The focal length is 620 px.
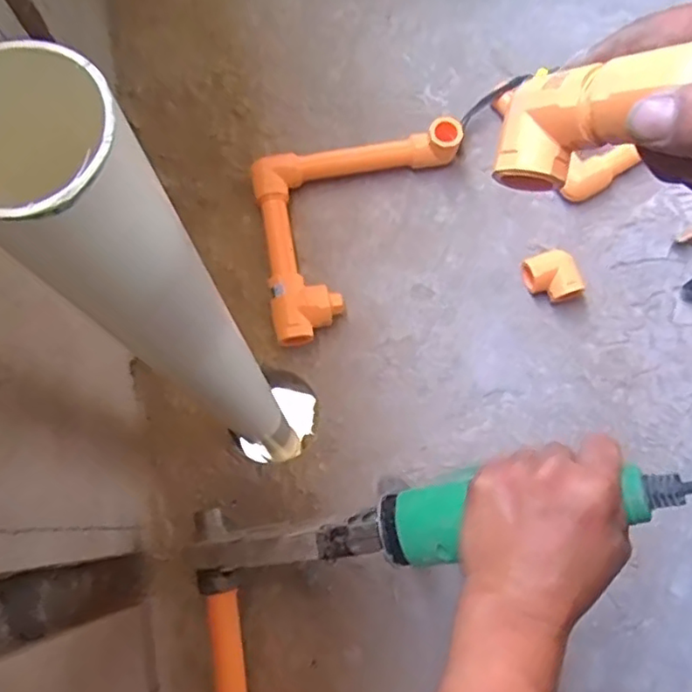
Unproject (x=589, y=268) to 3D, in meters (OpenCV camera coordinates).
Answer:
(0.253, -0.080, 0.642)

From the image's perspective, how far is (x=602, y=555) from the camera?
34.4cm

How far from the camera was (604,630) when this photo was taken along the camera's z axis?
0.555 metres

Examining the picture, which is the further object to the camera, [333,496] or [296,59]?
[296,59]

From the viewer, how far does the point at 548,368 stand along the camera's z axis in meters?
0.621

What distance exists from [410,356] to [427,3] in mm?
426

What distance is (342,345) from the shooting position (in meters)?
0.620

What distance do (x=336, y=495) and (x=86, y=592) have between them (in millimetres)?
222

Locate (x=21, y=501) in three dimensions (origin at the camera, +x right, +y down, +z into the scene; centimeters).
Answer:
(-17.9, 8.6, 34.1)

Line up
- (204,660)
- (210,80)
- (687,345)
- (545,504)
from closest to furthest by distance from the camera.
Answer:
(545,504) → (204,660) → (687,345) → (210,80)

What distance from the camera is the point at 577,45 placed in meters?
0.718

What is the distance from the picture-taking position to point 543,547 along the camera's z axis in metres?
0.344

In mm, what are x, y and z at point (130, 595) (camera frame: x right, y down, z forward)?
(-195, 226, 560)

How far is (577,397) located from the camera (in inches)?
24.15

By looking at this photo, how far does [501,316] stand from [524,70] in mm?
290

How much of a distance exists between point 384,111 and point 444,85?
0.072 m

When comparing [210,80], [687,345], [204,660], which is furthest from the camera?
[210,80]

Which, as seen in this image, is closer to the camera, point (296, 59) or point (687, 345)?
point (687, 345)

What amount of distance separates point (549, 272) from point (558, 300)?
0.036m

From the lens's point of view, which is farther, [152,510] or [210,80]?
[210,80]

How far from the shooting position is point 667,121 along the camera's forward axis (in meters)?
0.220

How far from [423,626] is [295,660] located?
0.117m

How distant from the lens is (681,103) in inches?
8.51
